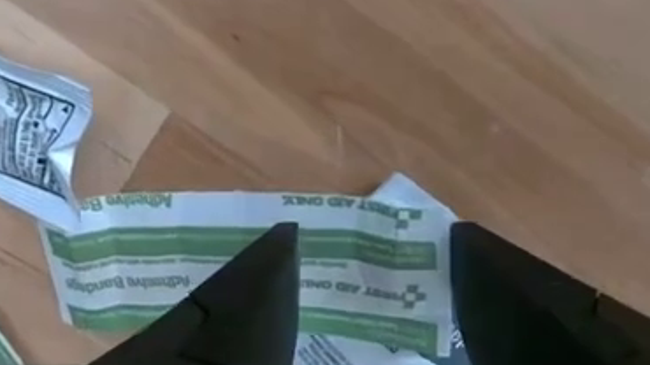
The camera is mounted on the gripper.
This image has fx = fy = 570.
What distance is pixel (343, 128) from the camera at (inches)? Just the number.
=> 4.1
Tell me the distance from the camera to pixel (541, 9). Give it in inches. Just the number.
=> 3.6
How far does the camera sit from pixel (106, 192) (inches)? Just the number.
=> 4.6
Depth to pixel (108, 13), please. Give it in inches. Just the number.
=> 3.9
